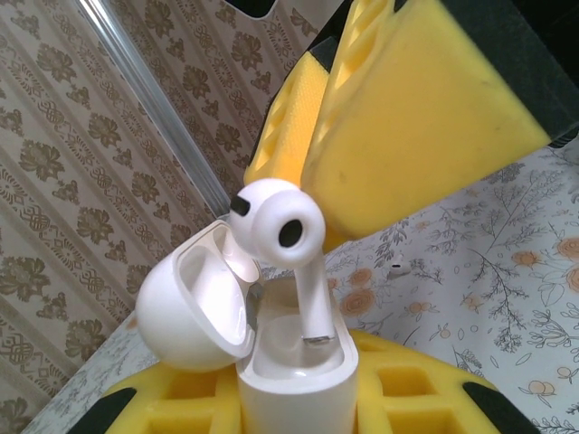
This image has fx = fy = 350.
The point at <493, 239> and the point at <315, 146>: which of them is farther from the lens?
point at <493, 239>
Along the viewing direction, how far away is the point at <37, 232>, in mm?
551
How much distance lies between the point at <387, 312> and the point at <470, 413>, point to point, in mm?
301
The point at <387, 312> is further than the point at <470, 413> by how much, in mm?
287
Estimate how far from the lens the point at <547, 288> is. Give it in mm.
280
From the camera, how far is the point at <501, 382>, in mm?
238
